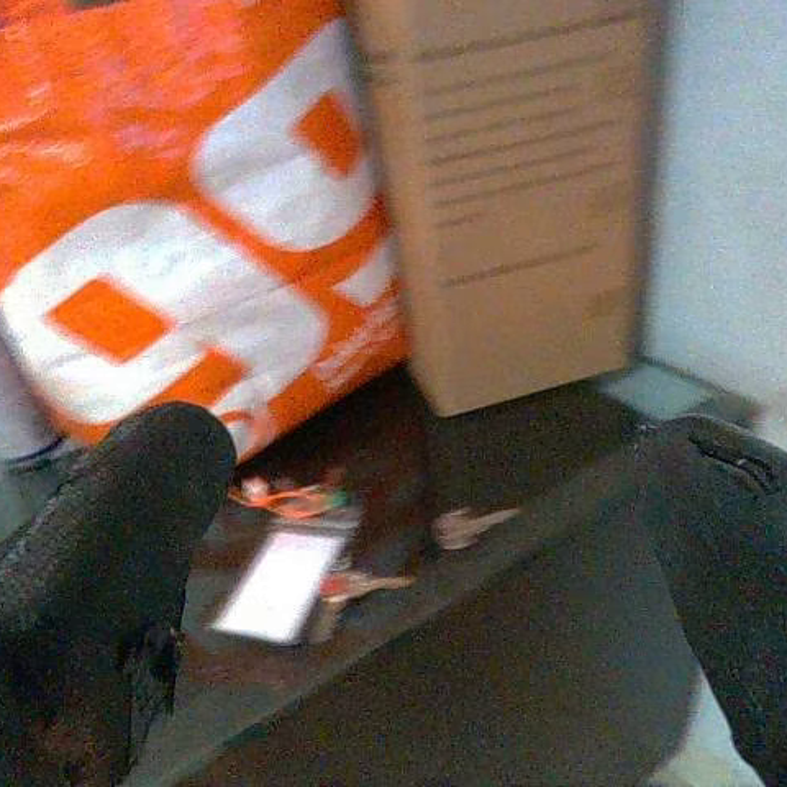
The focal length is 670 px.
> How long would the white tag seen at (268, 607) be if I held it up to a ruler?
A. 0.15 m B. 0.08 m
B
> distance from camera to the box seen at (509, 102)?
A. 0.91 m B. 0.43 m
B
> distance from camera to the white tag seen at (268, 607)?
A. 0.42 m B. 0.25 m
A
